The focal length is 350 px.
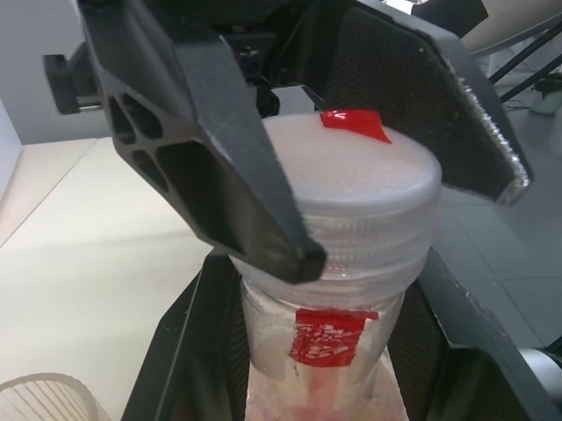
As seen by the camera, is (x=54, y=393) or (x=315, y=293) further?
(x=54, y=393)

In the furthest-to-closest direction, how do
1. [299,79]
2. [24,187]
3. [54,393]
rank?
1. [24,187]
2. [54,393]
3. [299,79]

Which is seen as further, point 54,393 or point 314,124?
point 54,393

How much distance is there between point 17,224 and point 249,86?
1.388ft

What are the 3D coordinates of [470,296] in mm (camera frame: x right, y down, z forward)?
(34, 16, 62)

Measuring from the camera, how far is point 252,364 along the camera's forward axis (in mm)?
71

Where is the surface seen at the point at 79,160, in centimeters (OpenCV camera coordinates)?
(-31.0, -7.5, 53.5)

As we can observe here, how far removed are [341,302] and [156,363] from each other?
0.102 feet

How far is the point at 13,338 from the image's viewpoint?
268 millimetres

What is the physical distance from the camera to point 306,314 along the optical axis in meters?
0.055

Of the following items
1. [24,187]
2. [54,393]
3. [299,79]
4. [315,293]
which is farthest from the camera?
[24,187]

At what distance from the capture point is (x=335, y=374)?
0.063 meters

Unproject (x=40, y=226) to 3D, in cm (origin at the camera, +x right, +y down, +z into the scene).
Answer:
(-27.3, 2.0, 39.4)

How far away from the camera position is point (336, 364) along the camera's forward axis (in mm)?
62

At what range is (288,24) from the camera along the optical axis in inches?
3.58

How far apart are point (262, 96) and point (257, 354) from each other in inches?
3.00

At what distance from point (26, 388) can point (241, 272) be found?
0.139 m

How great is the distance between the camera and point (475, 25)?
221mm

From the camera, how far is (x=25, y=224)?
0.400m

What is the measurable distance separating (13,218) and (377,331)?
19.08 inches

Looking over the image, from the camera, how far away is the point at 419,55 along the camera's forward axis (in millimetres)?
61

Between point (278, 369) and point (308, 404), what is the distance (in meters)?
0.011
